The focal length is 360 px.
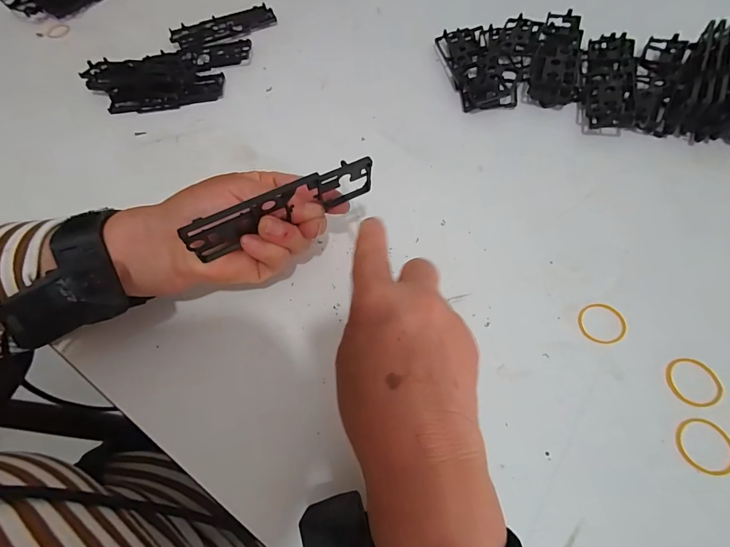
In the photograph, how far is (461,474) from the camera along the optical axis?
0.149 meters

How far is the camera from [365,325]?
174 mm

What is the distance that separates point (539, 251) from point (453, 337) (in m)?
0.148

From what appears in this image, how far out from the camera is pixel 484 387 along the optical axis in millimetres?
241

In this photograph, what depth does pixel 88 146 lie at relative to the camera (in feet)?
1.265

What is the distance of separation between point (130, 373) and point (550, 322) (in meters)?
0.304

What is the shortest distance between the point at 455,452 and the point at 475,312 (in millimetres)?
128

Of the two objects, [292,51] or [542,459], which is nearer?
[542,459]

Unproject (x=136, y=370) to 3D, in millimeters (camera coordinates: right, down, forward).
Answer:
(-167, 71, 265)

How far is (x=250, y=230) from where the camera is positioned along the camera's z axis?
22.9 centimetres

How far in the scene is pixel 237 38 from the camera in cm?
43.8

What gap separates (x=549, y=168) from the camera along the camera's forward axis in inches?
12.69

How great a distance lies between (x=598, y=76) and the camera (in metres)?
0.354

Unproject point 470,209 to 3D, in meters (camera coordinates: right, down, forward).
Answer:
(0.088, -0.054, 0.305)

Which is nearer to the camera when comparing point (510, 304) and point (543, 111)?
point (510, 304)

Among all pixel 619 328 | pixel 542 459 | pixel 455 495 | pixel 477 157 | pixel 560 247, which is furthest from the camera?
pixel 477 157

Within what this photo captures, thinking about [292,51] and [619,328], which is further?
[292,51]

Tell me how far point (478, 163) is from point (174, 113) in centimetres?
32.3

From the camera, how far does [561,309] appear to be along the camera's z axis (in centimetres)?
26.0

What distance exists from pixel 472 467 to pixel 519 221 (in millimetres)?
206

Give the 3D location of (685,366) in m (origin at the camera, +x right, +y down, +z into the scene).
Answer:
(0.207, 0.060, 0.235)

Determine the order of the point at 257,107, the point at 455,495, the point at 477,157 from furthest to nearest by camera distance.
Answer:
the point at 257,107, the point at 477,157, the point at 455,495

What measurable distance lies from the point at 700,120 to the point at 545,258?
18.9 centimetres
